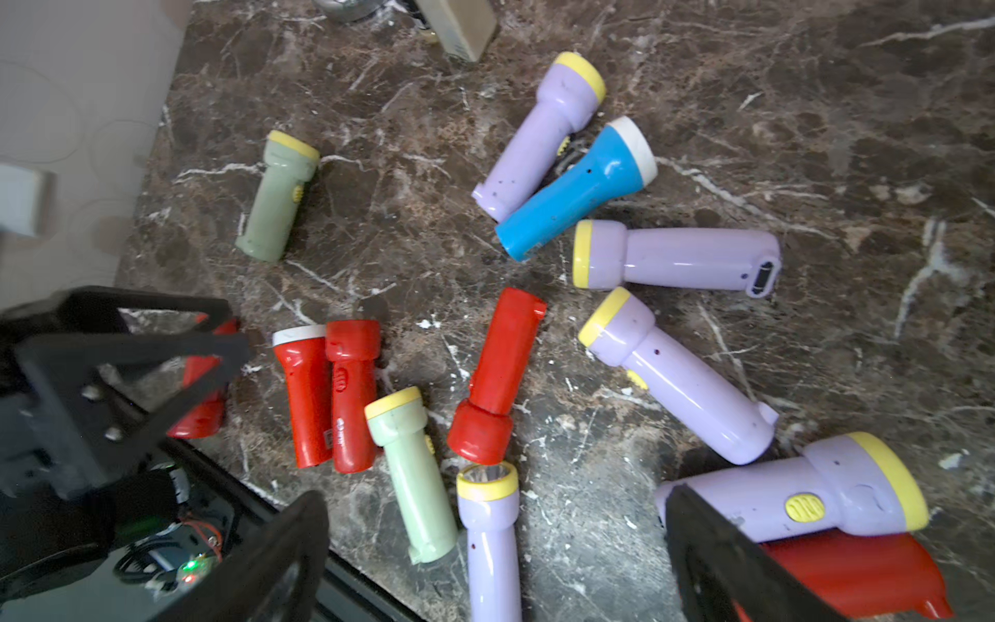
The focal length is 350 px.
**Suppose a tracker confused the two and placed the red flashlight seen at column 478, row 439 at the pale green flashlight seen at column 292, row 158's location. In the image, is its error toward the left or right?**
left

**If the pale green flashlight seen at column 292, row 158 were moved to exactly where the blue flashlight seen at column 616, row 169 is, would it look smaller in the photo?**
no

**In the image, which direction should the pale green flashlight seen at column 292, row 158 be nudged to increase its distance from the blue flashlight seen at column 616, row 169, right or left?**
left

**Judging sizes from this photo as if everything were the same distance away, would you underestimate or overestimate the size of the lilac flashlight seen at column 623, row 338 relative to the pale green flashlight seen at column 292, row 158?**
overestimate

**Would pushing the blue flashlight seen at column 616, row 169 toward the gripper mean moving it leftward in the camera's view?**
yes

